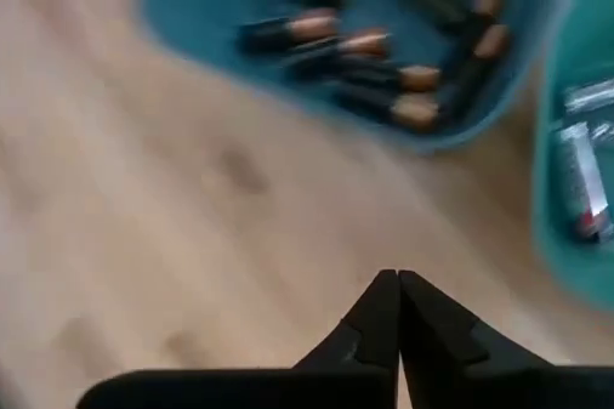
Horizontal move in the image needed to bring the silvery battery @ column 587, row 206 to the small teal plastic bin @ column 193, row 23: left.
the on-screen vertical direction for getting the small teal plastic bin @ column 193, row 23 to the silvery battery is down
